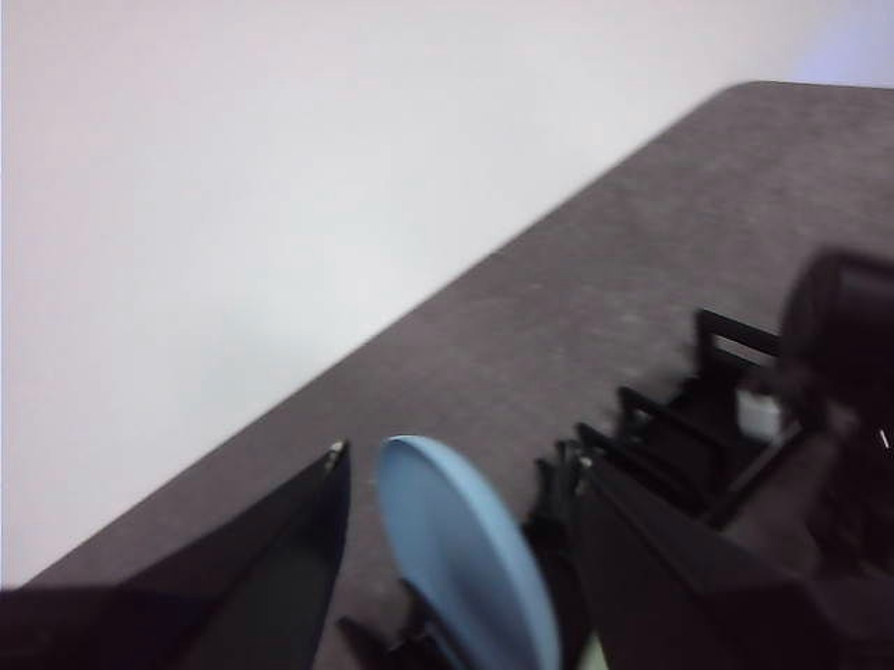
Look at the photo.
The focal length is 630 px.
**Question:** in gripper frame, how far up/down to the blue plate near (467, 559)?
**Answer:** Down 24.7 cm.

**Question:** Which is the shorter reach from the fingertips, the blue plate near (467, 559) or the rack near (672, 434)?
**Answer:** The blue plate.

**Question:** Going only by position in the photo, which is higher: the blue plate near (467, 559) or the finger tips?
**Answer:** The finger tips.

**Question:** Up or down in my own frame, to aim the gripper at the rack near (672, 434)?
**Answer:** Down.

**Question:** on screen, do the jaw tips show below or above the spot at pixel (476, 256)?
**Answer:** Below.

